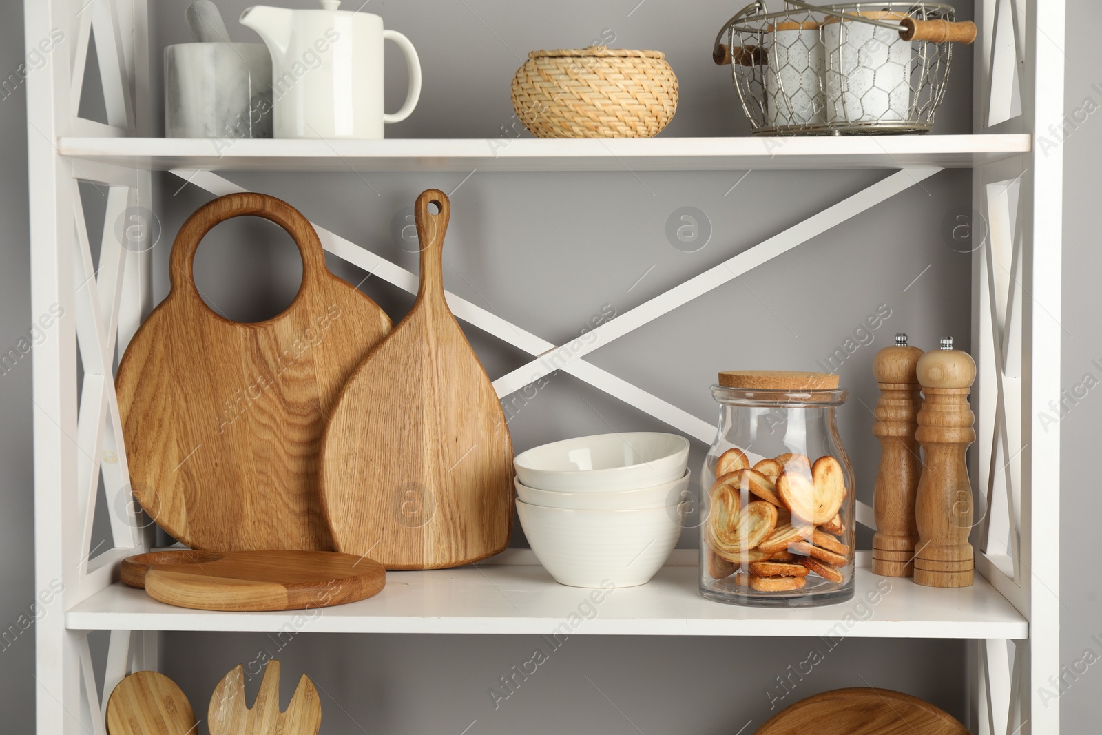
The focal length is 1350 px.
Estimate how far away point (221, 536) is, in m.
1.268
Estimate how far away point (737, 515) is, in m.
1.141
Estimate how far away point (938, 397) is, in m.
1.185
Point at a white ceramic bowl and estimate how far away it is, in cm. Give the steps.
Location: (605, 462)
Edge pixels: (517, 468), (687, 455)
Size in pixels = sqrt((687 - 517)^2 + (468 - 455)^2) = 170 px
Actual size ≈ 15.9 cm
Distance = focal length * actual size / size in pixels = 1350 * 15.9 / 170 = 126.3 cm
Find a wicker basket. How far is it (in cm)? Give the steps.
Location: (594, 93)
Edge pixels: (512, 93), (676, 93)
Size in pixels = 676 - 512 = 164 px
Actual size ≈ 13.7 cm
Distance = focal length * actual size / size in pixels = 1350 * 13.7 / 164 = 112.8 cm
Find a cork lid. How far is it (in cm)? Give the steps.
Location: (778, 380)
Edge pixels: (720, 378), (837, 381)
Size in pixels = sqrt((837 - 720)^2 + (381 - 378)^2) = 117 px
Actual size ≈ 10.0 cm
Distance = focal length * actual size / size in pixels = 1350 * 10.0 / 117 = 115.4 cm
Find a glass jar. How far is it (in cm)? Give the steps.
Location: (777, 494)
Edge pixels: (777, 373), (777, 606)
Size in pixels = 606 - 373 = 233 px
Actual size ≈ 19.9 cm
Distance = focal length * actual size / size in pixels = 1350 * 19.9 / 233 = 115.3 cm
